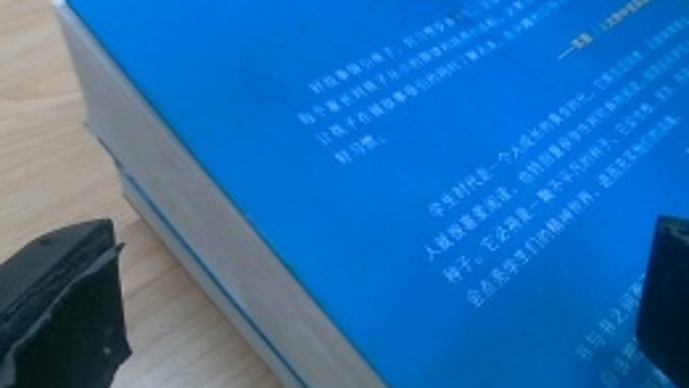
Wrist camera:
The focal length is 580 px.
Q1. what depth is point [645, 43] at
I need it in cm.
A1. Around 15.4 cm.

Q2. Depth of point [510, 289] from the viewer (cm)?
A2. Around 10.9 cm.

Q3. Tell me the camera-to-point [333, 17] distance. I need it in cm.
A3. Around 14.0 cm.

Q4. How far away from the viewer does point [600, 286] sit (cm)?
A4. Around 11.3 cm.

